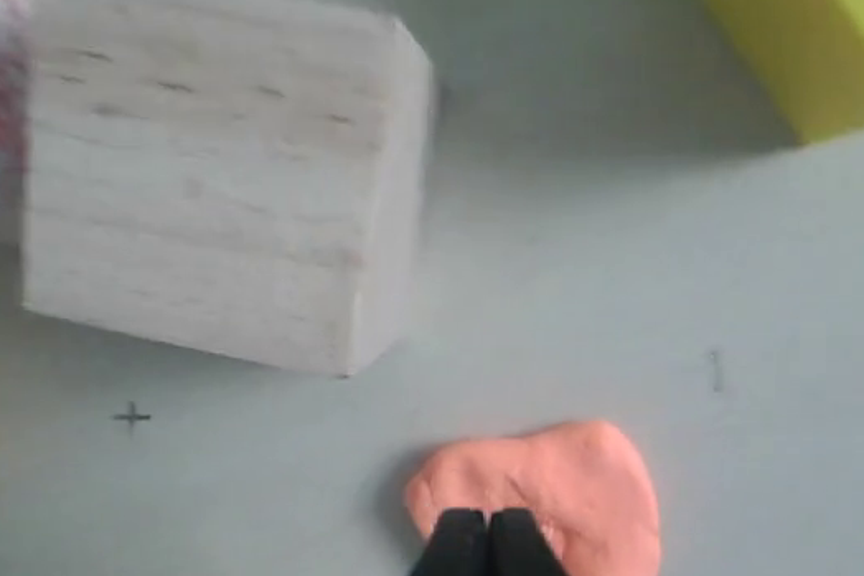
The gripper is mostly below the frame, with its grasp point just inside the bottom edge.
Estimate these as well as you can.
Prompt: The clay at column 579, row 474, left of the hand or right of it?
Response: right

Prompt: How much further along its pointing direction must the tool tip go to reach the level of the clay at column 579, row 474? [cm]
Response: roughly 7.8 centimetres

